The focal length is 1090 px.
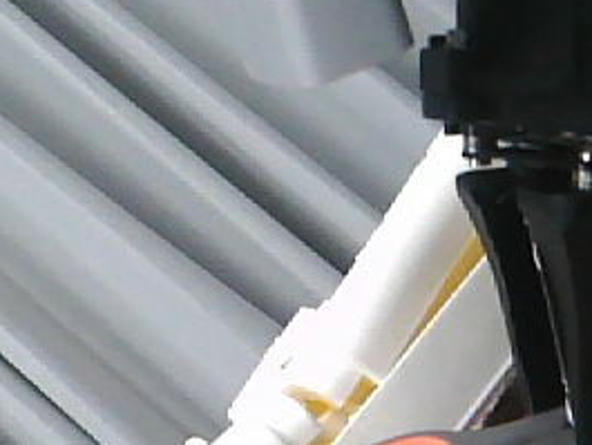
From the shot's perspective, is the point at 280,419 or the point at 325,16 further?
the point at 280,419

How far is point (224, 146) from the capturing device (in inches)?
35.81

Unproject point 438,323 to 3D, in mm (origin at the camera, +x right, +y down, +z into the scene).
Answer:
(44, 31, 340)

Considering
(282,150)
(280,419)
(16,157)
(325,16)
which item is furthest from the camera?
(282,150)

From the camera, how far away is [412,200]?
1.198 feet

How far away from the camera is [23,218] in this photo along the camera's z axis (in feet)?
2.76

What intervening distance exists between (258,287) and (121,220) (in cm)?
12.0

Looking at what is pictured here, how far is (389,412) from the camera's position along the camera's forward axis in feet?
1.07

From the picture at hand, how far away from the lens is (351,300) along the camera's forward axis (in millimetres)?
348

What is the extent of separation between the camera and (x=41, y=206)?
838 mm

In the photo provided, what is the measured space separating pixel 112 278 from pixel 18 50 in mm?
204

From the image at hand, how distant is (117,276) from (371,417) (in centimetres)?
53.2

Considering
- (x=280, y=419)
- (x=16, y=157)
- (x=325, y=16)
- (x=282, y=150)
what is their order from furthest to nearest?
1. (x=282, y=150)
2. (x=16, y=157)
3. (x=280, y=419)
4. (x=325, y=16)

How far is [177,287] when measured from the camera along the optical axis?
0.82m

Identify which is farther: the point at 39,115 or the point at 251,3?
the point at 39,115

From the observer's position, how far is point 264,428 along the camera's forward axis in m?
0.33

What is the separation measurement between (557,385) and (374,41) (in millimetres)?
101

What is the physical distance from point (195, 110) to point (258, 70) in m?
0.66

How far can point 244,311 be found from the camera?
0.84m

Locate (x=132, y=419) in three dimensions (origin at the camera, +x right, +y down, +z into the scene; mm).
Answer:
(-119, 144, 793)

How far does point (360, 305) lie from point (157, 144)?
551 mm

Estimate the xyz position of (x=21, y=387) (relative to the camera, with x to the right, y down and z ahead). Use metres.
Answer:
(-0.200, 0.121, 0.788)
